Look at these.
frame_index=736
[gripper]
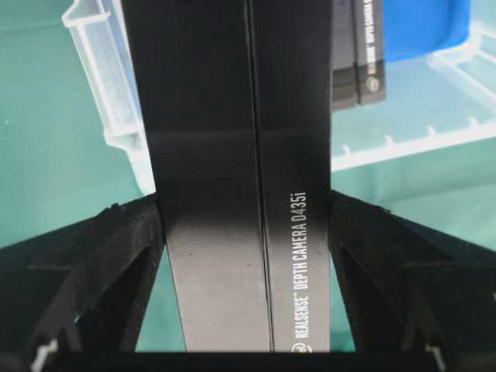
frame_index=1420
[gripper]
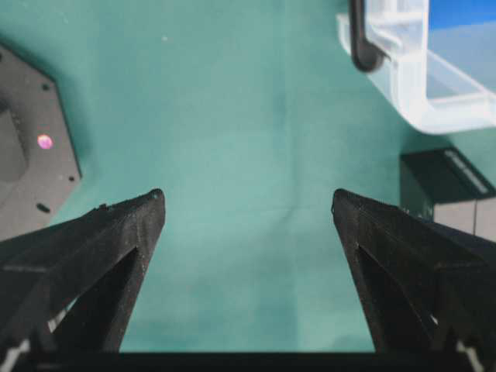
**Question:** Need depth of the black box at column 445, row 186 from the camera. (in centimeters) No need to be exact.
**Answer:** approx. 39 centimetres

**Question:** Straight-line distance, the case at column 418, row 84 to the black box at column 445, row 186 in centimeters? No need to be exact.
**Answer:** approx. 16 centimetres

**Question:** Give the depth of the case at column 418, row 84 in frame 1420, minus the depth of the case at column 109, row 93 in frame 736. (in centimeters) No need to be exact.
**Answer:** -4 centimetres

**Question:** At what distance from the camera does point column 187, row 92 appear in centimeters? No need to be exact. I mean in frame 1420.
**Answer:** approx. 41 centimetres

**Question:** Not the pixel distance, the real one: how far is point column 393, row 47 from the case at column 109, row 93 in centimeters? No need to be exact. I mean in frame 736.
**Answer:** approx. 28 centimetres

